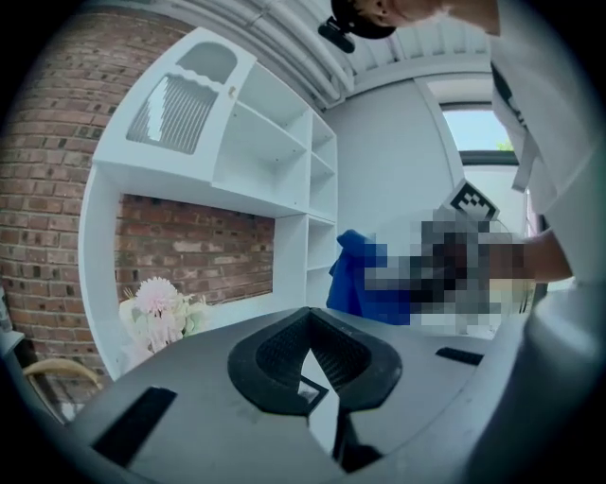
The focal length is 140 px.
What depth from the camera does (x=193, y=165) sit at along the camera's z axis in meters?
0.260

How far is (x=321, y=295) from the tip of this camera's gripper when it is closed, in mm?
811

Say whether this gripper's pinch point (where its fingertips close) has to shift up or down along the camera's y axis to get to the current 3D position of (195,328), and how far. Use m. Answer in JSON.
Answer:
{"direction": "down", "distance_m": 0.066}

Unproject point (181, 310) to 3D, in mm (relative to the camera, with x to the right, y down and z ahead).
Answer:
(-166, 94, 141)

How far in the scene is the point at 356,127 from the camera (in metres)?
1.100

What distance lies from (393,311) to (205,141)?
1.646 feet

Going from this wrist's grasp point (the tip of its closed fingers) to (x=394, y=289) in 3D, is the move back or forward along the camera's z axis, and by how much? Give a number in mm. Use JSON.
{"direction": "forward", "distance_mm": 29}

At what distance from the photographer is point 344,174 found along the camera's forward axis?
1.175 m

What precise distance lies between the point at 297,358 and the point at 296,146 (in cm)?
72.6

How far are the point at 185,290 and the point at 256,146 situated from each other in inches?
28.34

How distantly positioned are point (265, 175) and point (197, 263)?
1.800 feet

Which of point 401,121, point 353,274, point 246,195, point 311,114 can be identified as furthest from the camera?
point 401,121

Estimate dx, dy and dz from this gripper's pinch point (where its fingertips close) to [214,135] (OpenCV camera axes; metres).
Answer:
(-0.251, -0.329, 0.176)

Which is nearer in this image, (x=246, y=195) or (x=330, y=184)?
(x=246, y=195)

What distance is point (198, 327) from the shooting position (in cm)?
14.7

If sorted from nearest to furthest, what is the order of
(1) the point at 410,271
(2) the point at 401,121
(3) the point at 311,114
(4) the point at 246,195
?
(1) the point at 410,271 → (4) the point at 246,195 → (3) the point at 311,114 → (2) the point at 401,121

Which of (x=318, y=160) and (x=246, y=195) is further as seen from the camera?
(x=318, y=160)

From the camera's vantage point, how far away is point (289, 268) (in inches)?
26.58

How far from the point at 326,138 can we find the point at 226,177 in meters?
0.724

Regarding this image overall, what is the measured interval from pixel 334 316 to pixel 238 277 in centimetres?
71.1

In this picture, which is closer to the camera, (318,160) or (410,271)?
(410,271)

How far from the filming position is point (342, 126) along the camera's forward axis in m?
1.190

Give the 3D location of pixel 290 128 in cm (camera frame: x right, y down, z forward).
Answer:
(-9.7, -66.0, 71.0)

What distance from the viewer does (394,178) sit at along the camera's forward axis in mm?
924

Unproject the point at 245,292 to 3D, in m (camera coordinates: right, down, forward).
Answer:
(-0.329, 0.287, 0.709)

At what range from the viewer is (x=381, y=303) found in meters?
0.141

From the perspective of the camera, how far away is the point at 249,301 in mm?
643
